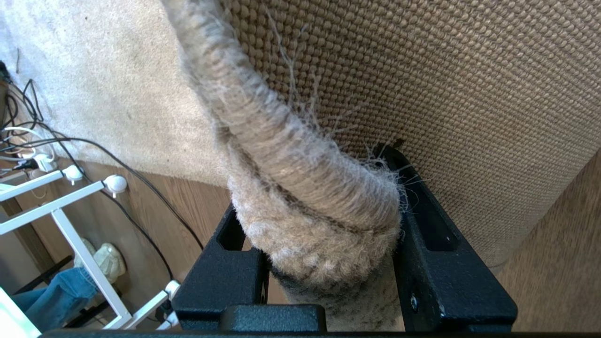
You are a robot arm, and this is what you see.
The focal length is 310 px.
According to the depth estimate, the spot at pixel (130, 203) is 0.838 meters from the camera.
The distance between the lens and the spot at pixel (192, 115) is 0.536 meters.
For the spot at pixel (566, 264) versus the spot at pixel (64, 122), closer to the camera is the spot at pixel (566, 264).
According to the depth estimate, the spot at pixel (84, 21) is 0.570 meters from the camera.
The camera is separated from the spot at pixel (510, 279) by 0.362 meters.
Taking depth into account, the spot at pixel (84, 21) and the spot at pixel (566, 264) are 0.826 meters apart.
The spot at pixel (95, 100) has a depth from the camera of 0.697 meters.
